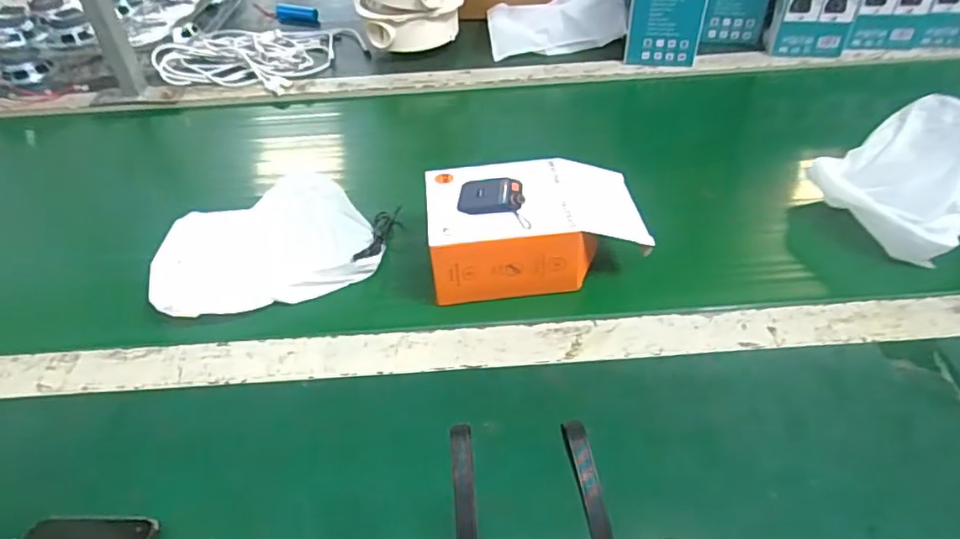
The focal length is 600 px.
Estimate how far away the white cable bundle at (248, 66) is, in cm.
81.3
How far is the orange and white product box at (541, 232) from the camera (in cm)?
48.2
